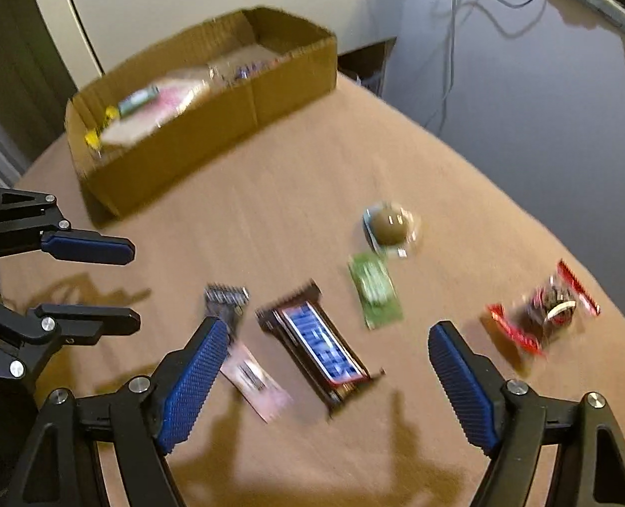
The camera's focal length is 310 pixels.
Query: Work out how far the spot at pixel (512, 77) is from the camera's viewpoint. Round it.
Result: Roughly 43 cm.
Query: Work out how far the spot at pixel (547, 46) is from the camera's viewpoint. Round it.
Result: Roughly 33 cm.
Query: Work out how far the spot at pixel (180, 372) is from the camera's viewpoint. Round it.
Result: Roughly 8 cm.
Query: Work out how far the spot at pixel (541, 216) is from the camera's viewpoint. Round it.
Result: Roughly 57 cm.
Query: Work out how far the spot at pixel (213, 11) is from the camera's viewpoint. Round it.
Result: Roughly 33 cm.
